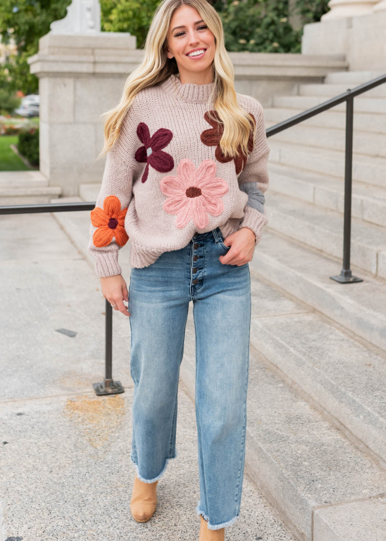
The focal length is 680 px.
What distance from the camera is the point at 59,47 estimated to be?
809cm

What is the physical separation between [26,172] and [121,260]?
3963mm

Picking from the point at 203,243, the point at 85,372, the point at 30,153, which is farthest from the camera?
the point at 30,153

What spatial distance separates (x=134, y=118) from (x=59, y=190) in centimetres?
637

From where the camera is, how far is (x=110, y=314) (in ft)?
11.2

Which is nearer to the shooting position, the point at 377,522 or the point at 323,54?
the point at 377,522

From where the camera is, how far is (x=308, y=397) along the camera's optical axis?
10.6 feet

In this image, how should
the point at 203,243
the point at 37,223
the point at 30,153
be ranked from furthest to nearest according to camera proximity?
1. the point at 30,153
2. the point at 37,223
3. the point at 203,243

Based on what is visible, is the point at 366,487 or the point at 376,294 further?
the point at 376,294

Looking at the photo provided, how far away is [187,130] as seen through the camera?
2.13 m

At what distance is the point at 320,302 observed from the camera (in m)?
4.01

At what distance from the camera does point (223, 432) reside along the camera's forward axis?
7.17 feet

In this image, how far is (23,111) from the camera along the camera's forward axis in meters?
37.8

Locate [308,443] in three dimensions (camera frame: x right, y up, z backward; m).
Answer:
(0.48, -0.72, -2.84)

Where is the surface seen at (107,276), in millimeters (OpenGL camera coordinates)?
(-287, -21, -2286)

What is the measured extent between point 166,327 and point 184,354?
5.06ft

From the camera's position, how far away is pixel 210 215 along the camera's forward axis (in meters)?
2.15

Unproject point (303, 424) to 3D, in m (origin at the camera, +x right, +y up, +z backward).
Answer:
(0.49, -0.68, -3.00)

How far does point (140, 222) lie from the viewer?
7.38ft

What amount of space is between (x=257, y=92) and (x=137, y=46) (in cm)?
908

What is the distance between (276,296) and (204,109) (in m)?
2.37

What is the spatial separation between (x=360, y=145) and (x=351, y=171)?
171 cm

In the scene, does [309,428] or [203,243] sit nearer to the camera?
[203,243]
